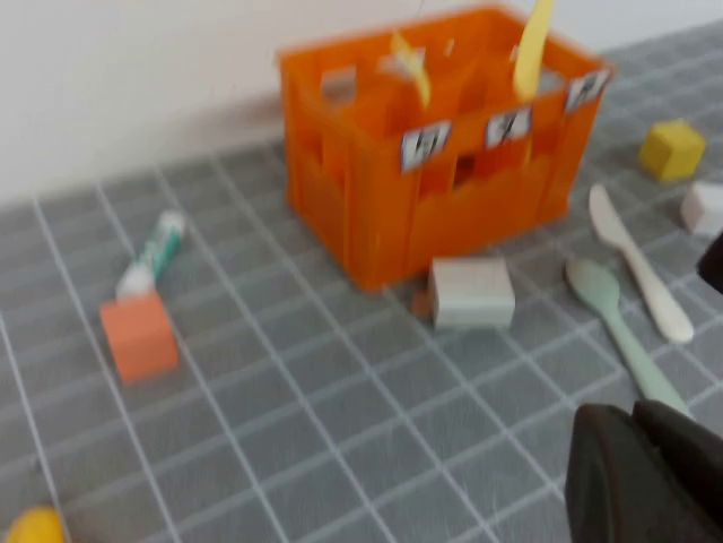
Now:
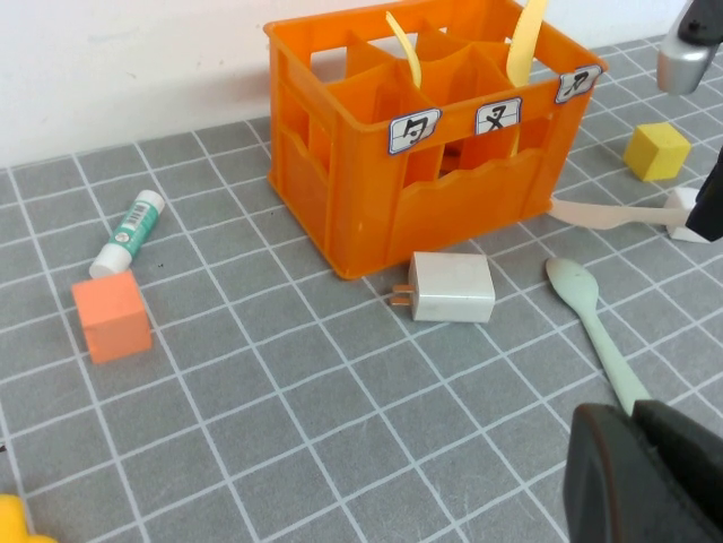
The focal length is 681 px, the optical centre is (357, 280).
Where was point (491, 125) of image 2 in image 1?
[503, 135]
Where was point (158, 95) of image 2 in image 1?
[177, 120]
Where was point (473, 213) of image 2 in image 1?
[489, 218]
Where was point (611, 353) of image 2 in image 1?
[635, 351]
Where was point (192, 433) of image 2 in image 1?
[221, 444]
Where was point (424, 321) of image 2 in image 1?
[445, 326]
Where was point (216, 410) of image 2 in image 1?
[243, 421]
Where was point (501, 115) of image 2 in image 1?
[511, 125]
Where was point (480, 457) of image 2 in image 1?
[507, 458]
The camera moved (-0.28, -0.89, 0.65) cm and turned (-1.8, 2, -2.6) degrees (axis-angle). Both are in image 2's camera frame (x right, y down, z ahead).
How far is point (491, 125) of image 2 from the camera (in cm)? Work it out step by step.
Same point in image 1: (503, 135)
Lens distortion: small
With the camera's turn undone = (503, 135) rotated by (1.8, -2, 2.6) degrees = (486, 120)
Shift in x = 486 - 491 = -5 px, too small to triangulate
Depth by eye ≈ 46.1 cm
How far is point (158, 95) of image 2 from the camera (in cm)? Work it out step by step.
Same point in image 1: (177, 120)
Lens distortion: small
With the camera's turn undone = (177, 120) rotated by (1.8, -2, 2.6) degrees = (158, 87)
Shift in y = 87 - 95 = -8 px, too small to triangulate
Depth by eye ≈ 58.0 cm
